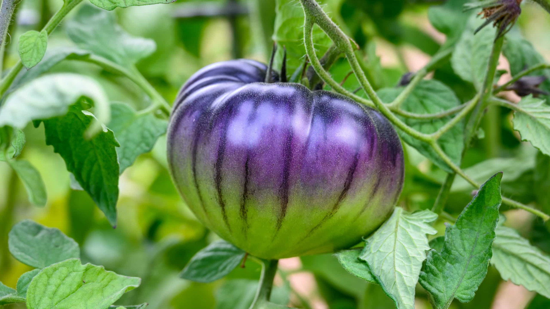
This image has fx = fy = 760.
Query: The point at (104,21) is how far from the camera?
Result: 0.394 m
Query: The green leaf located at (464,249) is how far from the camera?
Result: 0.272 m
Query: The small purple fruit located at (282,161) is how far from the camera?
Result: 0.264 m
